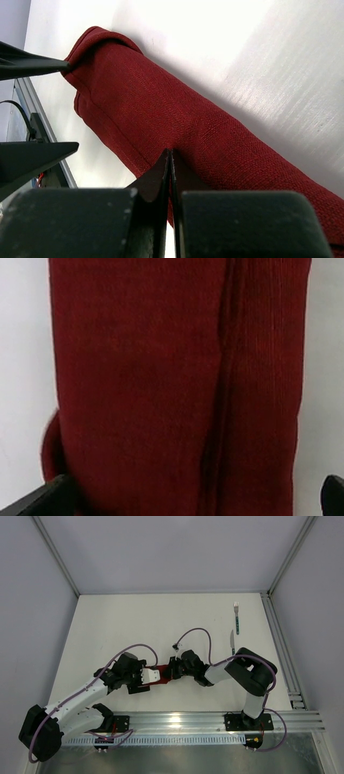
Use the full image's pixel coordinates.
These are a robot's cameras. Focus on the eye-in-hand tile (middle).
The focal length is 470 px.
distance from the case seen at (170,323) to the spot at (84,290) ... 1.3in.
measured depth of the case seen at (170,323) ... 6.3in.
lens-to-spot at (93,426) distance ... 6.9in.
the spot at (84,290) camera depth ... 6.6in.
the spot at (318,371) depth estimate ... 6.5in.
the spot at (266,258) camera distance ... 5.9in.
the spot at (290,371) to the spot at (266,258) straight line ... 1.5in.
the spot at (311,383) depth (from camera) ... 6.6in.
